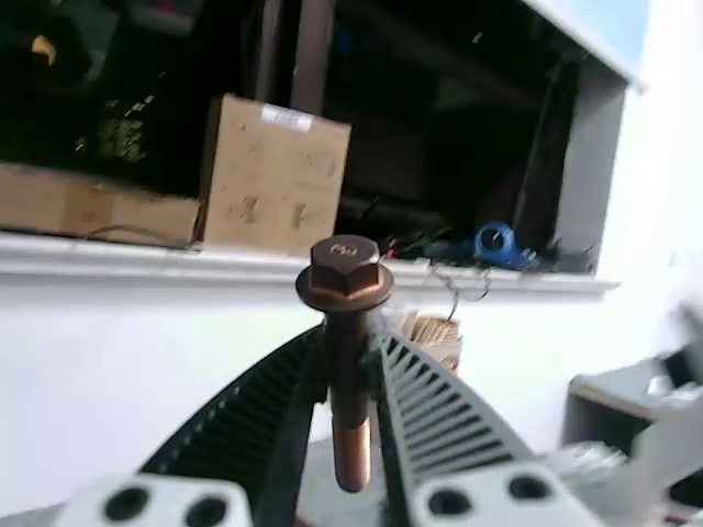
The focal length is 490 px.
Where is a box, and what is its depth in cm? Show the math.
Position in the image: (275, 159)
Endpoints: (261, 248), (282, 109)
Size in the image = √((282 − 261)² + (248 − 109)²) = 141 px
Physical size ≈ 17.6 cm
Distance = focal length × physical size ÷ size in the image = 490 × 17.6 ÷ 141 = 61.2 cm
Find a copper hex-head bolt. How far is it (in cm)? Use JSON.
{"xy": [345, 282], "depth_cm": 11.1}
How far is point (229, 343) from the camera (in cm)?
63.3
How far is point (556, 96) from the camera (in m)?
1.198
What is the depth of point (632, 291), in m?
1.443
